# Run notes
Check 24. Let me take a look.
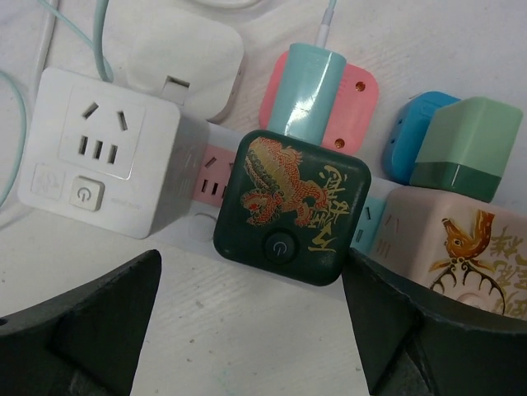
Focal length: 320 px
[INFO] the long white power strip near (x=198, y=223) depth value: 223 millimetres
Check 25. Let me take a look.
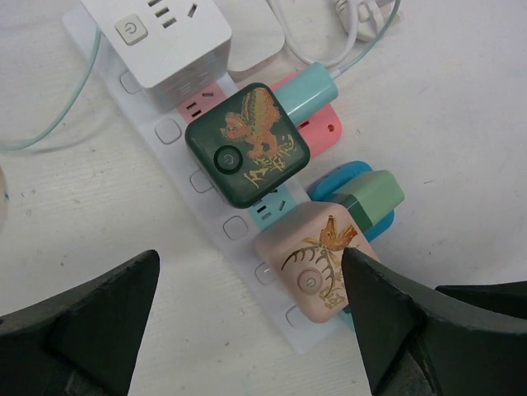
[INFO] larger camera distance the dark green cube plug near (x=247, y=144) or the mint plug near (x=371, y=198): the mint plug
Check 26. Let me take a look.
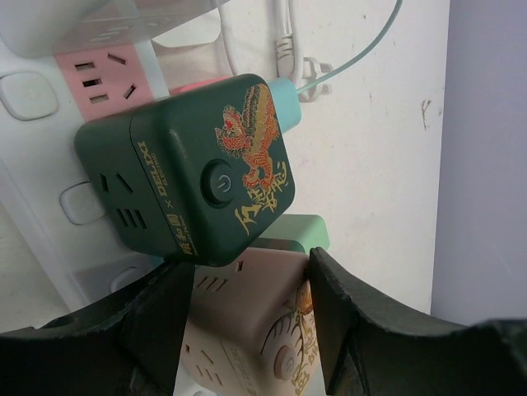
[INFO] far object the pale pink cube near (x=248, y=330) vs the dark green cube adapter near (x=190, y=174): the pale pink cube
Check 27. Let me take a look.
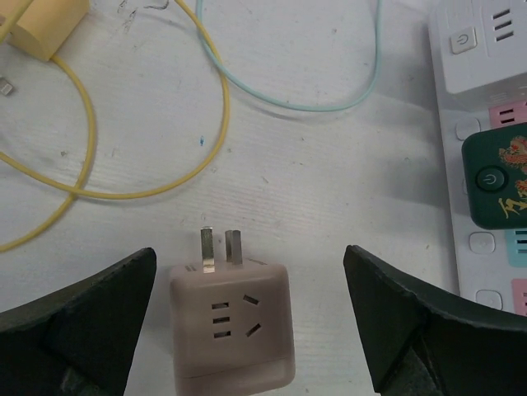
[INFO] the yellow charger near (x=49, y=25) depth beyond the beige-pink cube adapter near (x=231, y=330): 24 millimetres
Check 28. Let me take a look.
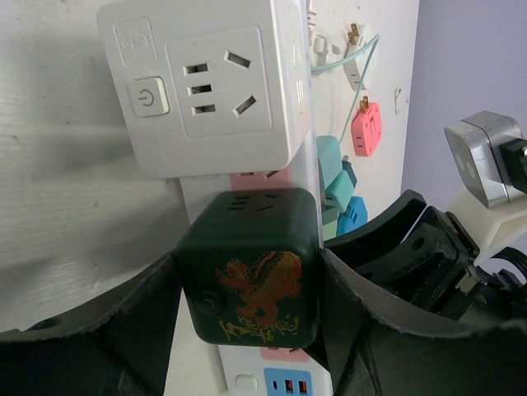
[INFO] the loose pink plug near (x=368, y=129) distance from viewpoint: 408 millimetres
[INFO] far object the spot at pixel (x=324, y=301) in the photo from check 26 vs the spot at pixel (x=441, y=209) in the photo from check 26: the spot at pixel (x=441, y=209) in the photo from check 26
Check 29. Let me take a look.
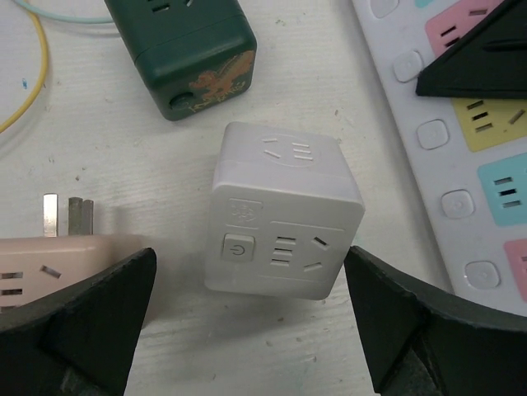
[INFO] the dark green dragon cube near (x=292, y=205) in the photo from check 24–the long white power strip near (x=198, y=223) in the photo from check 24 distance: 110 millimetres
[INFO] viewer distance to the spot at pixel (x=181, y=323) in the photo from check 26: 123 millimetres
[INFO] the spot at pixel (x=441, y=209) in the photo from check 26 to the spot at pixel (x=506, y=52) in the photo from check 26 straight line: 285 millimetres
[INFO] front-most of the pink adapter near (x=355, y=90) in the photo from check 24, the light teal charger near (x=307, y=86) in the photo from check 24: the light teal charger
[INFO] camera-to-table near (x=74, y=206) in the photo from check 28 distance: 151 millimetres
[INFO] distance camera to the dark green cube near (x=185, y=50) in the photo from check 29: 141 millimetres
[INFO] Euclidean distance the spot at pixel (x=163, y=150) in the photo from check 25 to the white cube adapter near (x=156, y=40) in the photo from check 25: 94 millimetres
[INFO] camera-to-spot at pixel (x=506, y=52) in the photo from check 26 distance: 529 millimetres
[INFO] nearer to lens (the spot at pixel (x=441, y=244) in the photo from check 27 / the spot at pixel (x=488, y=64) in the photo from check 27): the spot at pixel (x=488, y=64) in the photo from check 27
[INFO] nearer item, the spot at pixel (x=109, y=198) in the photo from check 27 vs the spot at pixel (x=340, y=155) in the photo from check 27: the spot at pixel (x=109, y=198) in the photo from check 27
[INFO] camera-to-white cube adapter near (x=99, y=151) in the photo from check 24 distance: 129 millimetres
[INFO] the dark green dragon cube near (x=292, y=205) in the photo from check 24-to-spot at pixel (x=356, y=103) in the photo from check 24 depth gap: 61 millimetres
